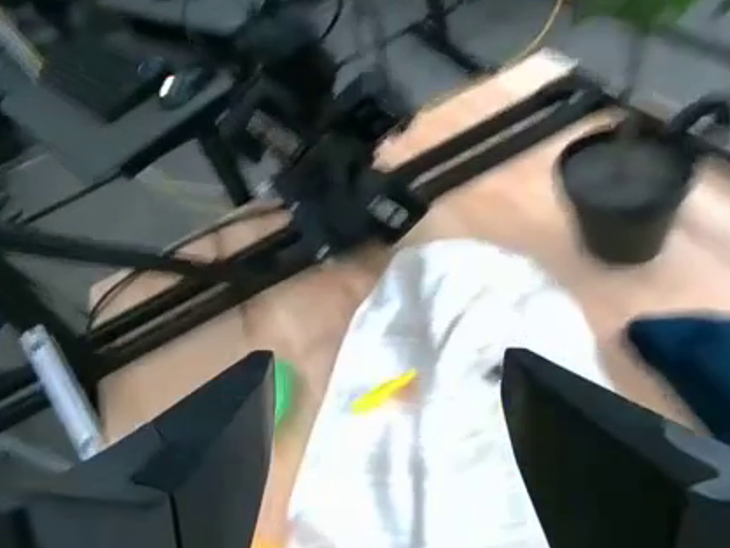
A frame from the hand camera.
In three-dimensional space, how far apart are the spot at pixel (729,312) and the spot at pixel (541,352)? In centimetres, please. 17.2 cm
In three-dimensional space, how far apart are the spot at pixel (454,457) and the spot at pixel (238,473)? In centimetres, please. 41.2 cm
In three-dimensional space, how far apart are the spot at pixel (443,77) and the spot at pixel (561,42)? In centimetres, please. 53.1 cm
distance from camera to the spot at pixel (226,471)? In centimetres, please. 7.4 cm
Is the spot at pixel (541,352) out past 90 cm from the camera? no
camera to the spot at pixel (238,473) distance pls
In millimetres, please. 81 mm
